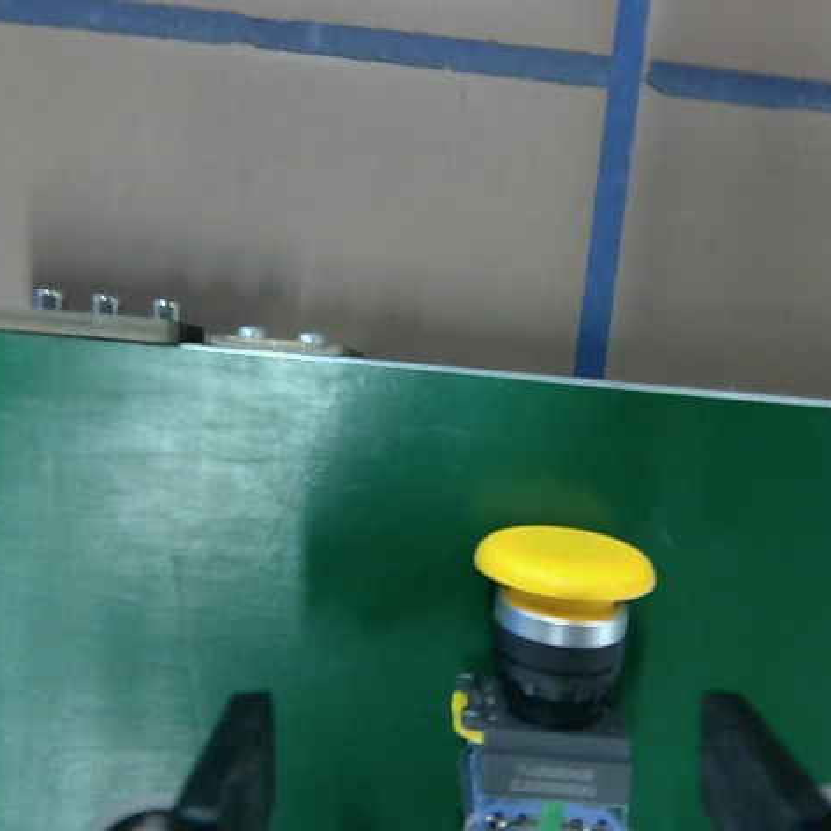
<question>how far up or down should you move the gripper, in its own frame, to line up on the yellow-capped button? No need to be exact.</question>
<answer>22mm up</answer>
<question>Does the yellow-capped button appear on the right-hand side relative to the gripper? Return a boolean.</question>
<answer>True</answer>
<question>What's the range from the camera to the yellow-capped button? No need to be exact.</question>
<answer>Approximately 189mm</answer>
